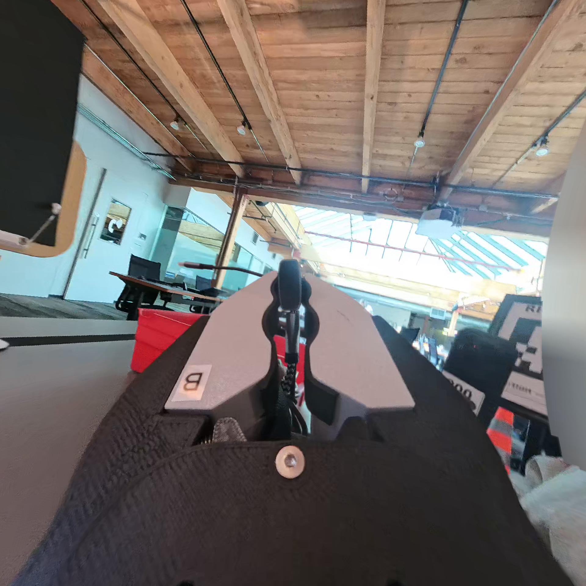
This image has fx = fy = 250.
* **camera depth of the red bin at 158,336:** 0.39 m
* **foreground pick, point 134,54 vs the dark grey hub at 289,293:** the dark grey hub at 289,293
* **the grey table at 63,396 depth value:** 0.29 m
